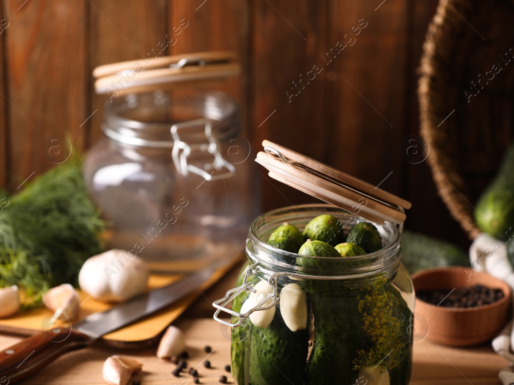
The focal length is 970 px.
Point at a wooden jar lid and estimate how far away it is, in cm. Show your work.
Position in the image: (331, 184)
Edges: (258, 153), (405, 217)
Span in pixels = √((405 − 258)² + (217 − 153)²) = 160 px
Physical span ≈ 8.6 cm
Distance = focal length × physical span ÷ span in pixels = 970 × 8.6 ÷ 160 = 52.1 cm
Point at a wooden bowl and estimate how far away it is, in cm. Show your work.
Position in the image: (461, 317)
Edges: (412, 280), (503, 326)
Span in pixels = √((503 − 412)² + (326 − 280)²) = 102 px
Physical span ≈ 6.6 cm
Distance = focal length × physical span ÷ span in pixels = 970 × 6.6 ÷ 102 = 62.8 cm
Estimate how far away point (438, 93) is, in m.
0.737
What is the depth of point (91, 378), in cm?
58.8
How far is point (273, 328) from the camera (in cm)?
52.3
